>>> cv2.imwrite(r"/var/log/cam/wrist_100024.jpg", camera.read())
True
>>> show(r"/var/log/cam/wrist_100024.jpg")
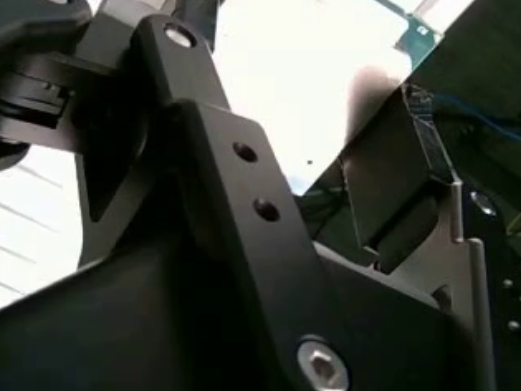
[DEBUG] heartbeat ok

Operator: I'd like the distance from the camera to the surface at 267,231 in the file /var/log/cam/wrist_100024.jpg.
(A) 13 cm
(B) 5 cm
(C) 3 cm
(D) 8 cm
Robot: (D)
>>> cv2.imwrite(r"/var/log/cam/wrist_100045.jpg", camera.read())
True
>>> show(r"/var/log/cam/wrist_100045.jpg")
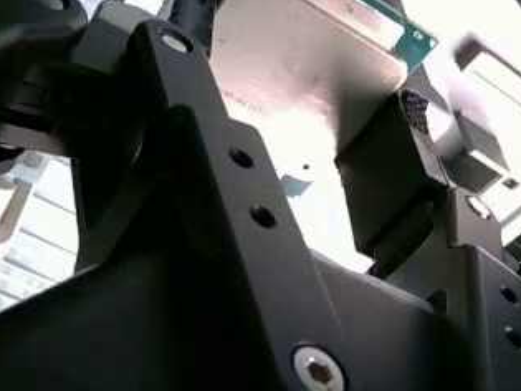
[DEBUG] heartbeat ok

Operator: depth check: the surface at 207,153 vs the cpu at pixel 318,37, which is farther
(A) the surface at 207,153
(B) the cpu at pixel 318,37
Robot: (B)
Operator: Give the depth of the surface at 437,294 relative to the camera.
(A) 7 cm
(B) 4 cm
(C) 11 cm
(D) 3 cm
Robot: (C)
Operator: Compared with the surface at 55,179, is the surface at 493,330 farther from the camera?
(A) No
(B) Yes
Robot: (A)
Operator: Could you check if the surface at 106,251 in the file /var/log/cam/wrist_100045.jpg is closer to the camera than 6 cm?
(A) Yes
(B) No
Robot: (B)
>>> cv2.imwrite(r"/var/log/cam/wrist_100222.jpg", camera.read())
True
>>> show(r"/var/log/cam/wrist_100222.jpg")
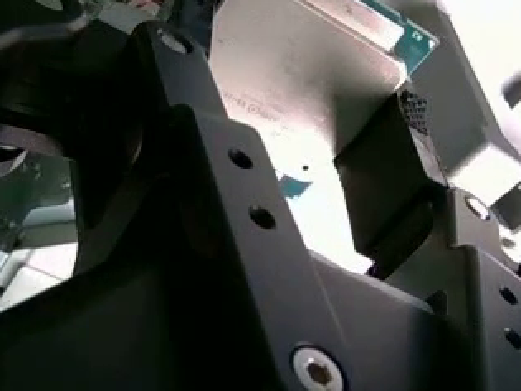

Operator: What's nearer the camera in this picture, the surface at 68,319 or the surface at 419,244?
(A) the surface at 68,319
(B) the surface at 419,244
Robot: (A)
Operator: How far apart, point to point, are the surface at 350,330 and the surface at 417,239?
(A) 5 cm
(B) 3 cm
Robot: (A)
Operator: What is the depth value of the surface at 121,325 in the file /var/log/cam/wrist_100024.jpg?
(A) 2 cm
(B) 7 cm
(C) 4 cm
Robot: (B)
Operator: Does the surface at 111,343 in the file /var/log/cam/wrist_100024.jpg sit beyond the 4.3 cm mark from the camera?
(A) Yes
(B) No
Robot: (A)
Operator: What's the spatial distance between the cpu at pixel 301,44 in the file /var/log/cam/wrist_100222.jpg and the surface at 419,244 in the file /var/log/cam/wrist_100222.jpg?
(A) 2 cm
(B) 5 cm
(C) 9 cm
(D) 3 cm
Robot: (B)
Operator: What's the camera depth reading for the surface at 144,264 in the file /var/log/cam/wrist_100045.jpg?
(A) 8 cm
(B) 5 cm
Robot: (A)
